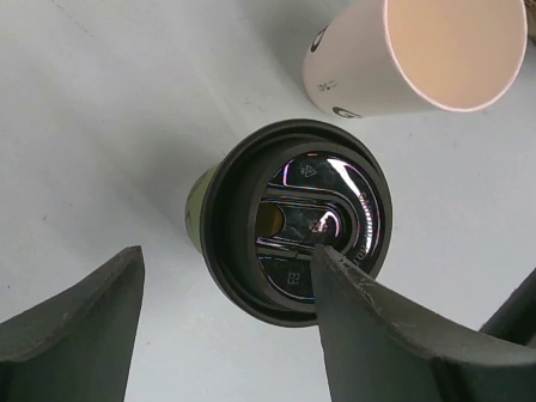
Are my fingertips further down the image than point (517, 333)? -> No.
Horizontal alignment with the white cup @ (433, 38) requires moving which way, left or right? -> Horizontally, the white cup @ (433, 38) is offset from the gripper to the right.
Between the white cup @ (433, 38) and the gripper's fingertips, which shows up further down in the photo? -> In the photo, the gripper's fingertips appear further down.
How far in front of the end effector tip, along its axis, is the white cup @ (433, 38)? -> Along the tool axis, the white cup @ (433, 38) sits beyond the tool tip by 16.8cm.
